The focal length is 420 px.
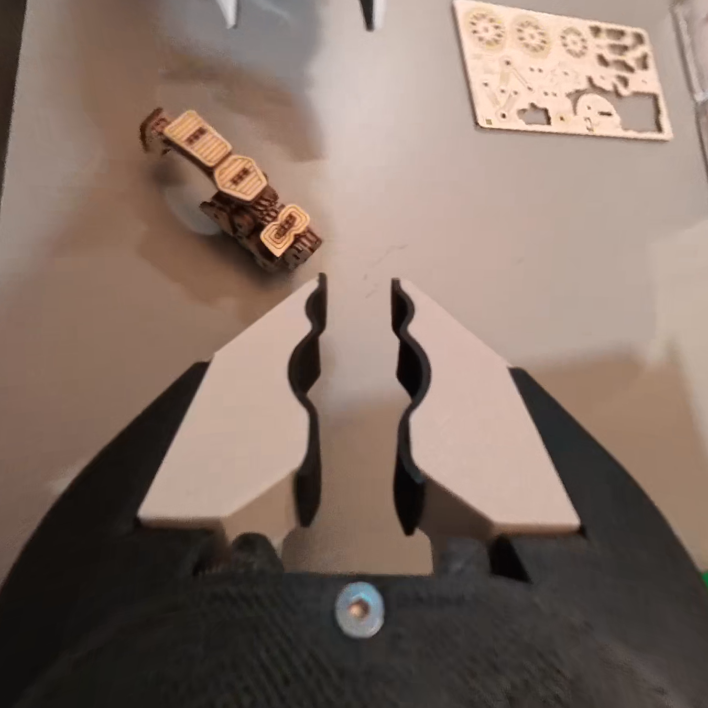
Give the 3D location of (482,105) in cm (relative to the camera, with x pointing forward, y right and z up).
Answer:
(24.9, 8.0, 15.6)

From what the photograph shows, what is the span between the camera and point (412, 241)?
228 millimetres

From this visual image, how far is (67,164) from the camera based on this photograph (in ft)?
0.602

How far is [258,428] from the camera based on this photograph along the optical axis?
0.080 meters

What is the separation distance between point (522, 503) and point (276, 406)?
1.83 inches

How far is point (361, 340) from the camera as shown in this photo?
0.214 meters

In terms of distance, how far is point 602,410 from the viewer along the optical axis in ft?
0.825

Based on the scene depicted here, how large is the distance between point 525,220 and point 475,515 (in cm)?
23.0

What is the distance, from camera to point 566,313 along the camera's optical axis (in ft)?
0.825

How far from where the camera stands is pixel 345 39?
229 millimetres

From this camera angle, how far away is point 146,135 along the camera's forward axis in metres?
0.172

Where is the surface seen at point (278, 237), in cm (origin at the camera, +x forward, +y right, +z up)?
(17.7, -3.2, 5.1)

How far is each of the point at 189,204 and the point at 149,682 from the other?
0.191 m

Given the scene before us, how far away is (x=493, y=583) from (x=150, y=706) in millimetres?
39

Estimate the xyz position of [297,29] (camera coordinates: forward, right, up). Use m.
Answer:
(0.221, -0.031, 0.183)

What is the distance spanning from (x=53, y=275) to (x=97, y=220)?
0.030 m

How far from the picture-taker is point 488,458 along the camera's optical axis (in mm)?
74
